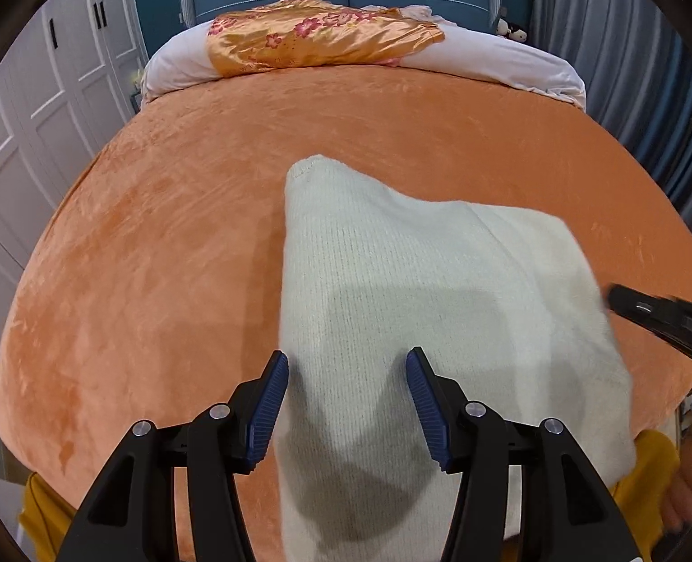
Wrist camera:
[request] Verify: the spot at (x=540, y=370) has smaller depth from the camera than the spot at (x=403, y=138). Return JSON.
[reply] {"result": true}
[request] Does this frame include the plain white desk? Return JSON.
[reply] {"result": false}
[request] Does the folded cream knit garment at pixel (x=414, y=300) or the spot at (x=219, y=327) sit farther from the camera? Return JSON.
[reply] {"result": "spot at (x=219, y=327)"}
